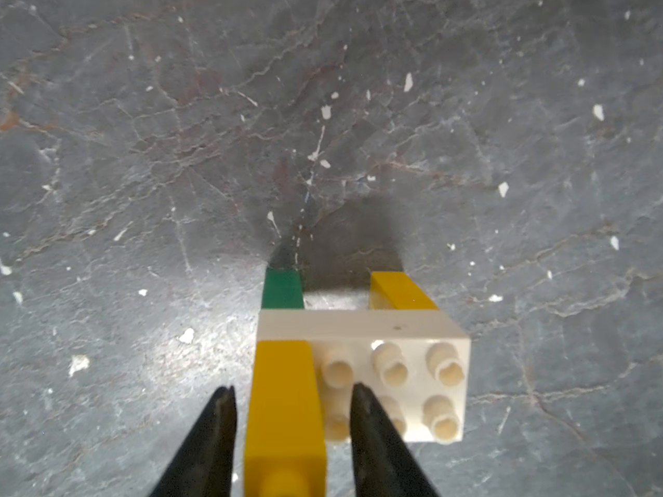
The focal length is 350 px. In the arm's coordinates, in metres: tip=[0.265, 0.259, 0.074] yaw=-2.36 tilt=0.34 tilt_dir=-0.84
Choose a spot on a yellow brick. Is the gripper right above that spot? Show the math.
Yellow brick: at (283, 403)
Where the gripper would land: (299, 401)
Offset right in the picture ~ -0.004 m
Offset up in the picture ~ 0.008 m
Picture right, in the arm's axes = (cos(yaw), sin(yaw)) = (cos(-2.36), sin(-2.36)) = (-0.710, -0.704)
Picture up, in the arm's axes = (-sin(yaw), cos(yaw)) = (0.704, -0.710)
Move = offset right * picture right + offset up * picture up = -0.004 * (-0.710, -0.704) + 0.008 * (0.704, -0.710) = (0.008, -0.003) m
New position = tip + move = (0.265, 0.259) + (0.008, -0.003) = (0.273, 0.256) m
Distance to move = sqrt(0.008**2 + (-0.003)**2) = 0.009 m
Lined up (within 0.02 m)? 0.009 < 0.02, so yes
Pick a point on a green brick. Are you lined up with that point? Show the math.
Green brick: at (280, 289)
Where the gripper would land: (299, 401)
Offset right in the picture ~ -0.007 m
Offset up in the picture ~ 0.011 m
Picture right, in the arm's axes = (cos(yaw), sin(yaw)) = (cos(-2.36), sin(-2.36)) = (-0.710, -0.704)
Picture up, in the arm's axes = (-sin(yaw), cos(yaw)) = (0.704, -0.710)
Move = offset right * picture right + offset up * picture up = -0.007 * (-0.710, -0.704) + 0.011 * (0.704, -0.710) = (0.013, -0.003) m
New position = tip + move = (0.265, 0.259) + (0.013, -0.003) = (0.278, 0.256) m
Distance to move = sqrt(0.013**2 + (-0.003)**2) = 0.013 m
Lined up (within 0.02 m)? 0.013 < 0.02, so yes
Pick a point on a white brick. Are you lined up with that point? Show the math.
White brick: at (400, 375)
Where the gripper would land: (299, 401)
Offset right in the picture ~ 0.030 m
Offset up in the picture ~ -0.001 m
Picture right, in the arm's axes = (cos(yaw), sin(yaw)) = (cos(-2.36), sin(-2.36)) = (-0.710, -0.704)
Picture up, in the arm's axes = (-sin(yaw), cos(yaw)) = (0.704, -0.710)
Move = offset right * picture right + offset up * picture up = 0.030 * (-0.710, -0.704) + (-0.001) * (0.704, -0.710) = (-0.022, -0.020) m
New position = tip + move = (0.265, 0.259) + (-0.022, -0.020) = (0.243, 0.239) m
Distance to move = sqrt((-0.022)**2 + (-0.020)**2) = 0.030 m
Lined up (within 0.02 m)? 0.030 >= 0.02, so no
